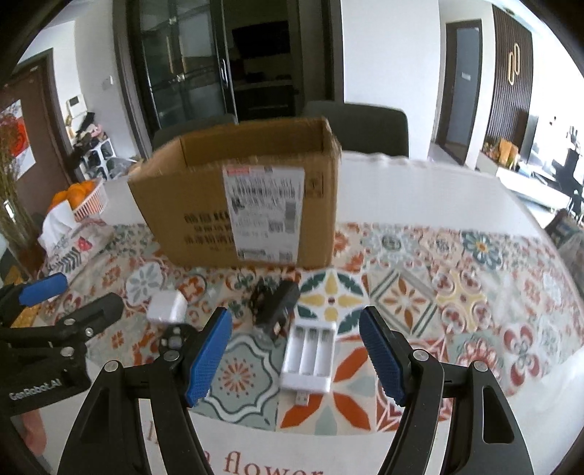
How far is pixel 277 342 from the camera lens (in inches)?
8.89

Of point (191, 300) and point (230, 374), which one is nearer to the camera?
point (230, 374)

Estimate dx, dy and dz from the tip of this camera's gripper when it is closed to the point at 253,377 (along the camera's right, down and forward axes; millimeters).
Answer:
(-43, 91, 70)

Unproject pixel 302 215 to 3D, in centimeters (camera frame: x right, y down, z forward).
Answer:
(0.7, -3.7, 22.6)

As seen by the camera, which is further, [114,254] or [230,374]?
[114,254]

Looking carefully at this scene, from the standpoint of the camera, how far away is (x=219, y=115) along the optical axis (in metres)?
0.583

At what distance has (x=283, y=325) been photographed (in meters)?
0.236

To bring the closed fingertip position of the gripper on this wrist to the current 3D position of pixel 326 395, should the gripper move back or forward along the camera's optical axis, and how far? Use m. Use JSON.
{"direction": "forward", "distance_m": 0.054}

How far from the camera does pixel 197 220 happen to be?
0.775 ft

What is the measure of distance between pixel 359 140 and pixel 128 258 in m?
0.729

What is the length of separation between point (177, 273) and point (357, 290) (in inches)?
9.92

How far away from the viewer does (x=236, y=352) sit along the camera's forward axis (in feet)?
0.720

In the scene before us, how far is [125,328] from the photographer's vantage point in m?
0.235

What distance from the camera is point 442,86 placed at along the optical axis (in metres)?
2.125

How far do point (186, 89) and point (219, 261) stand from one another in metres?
1.606

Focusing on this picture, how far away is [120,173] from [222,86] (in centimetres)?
106.3

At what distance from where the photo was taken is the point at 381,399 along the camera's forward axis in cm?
17.3

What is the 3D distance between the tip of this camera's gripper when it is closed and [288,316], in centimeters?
12.2

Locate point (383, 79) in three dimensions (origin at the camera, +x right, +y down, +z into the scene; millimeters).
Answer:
(518, -1007, 955)

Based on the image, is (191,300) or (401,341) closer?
(401,341)

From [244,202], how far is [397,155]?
0.652 metres

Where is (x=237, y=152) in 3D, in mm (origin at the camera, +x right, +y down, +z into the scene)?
(-90, -153, 318)

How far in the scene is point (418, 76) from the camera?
887mm

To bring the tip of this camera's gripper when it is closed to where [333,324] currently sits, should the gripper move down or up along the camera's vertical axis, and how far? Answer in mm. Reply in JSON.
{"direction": "down", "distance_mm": 38}

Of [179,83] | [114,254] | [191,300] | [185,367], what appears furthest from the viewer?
[179,83]

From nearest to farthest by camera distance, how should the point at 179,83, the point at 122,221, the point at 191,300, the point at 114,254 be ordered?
the point at 191,300, the point at 114,254, the point at 122,221, the point at 179,83

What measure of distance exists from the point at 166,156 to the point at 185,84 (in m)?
1.473
